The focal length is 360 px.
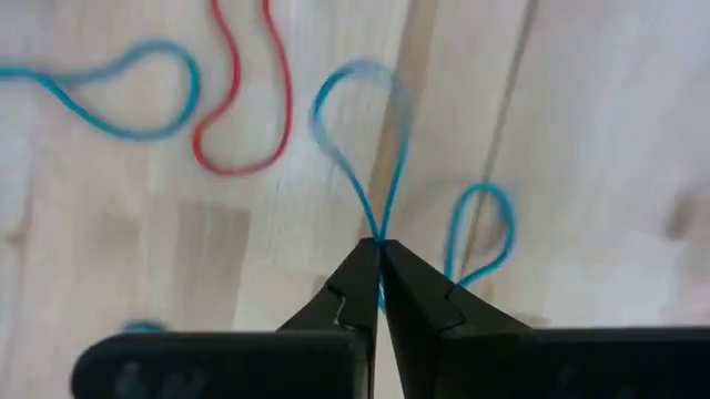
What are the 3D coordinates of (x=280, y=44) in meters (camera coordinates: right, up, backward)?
(-0.028, 0.058, -0.137)

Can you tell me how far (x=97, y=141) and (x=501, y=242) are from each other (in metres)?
0.167

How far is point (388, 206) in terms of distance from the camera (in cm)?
14.5

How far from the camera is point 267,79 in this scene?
13.9 centimetres

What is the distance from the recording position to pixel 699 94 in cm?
14.1

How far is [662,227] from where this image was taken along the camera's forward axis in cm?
14.8

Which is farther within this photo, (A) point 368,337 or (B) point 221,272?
(B) point 221,272

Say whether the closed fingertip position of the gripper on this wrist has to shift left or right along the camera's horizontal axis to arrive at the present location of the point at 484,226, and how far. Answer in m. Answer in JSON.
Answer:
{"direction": "right", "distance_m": 0.043}

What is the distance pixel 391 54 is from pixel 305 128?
43 millimetres

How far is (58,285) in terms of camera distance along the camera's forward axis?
0.484 ft

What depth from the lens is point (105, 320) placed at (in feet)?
0.491

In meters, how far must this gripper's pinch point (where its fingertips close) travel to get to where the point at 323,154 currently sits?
0.053

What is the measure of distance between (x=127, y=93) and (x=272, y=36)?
0.061m

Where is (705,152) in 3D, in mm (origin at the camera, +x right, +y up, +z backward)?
(142, 18, -144)

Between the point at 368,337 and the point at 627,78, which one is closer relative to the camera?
the point at 368,337

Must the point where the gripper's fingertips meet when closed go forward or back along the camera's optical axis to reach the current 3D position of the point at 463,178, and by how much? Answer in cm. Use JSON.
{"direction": "forward", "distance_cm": 3.5}

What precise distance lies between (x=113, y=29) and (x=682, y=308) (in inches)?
10.11

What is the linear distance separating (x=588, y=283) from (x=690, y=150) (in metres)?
0.067

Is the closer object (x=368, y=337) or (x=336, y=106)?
(x=368, y=337)

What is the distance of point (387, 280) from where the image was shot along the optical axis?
9.2 centimetres

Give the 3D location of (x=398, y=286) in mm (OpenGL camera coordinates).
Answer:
(11, -20, -83)

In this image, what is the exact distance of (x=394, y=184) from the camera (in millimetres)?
144

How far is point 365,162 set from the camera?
5.63 inches

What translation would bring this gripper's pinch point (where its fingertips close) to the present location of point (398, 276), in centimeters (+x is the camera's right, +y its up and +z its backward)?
(0.0, 0.1, 2.7)

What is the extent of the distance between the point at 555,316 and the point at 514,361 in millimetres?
139
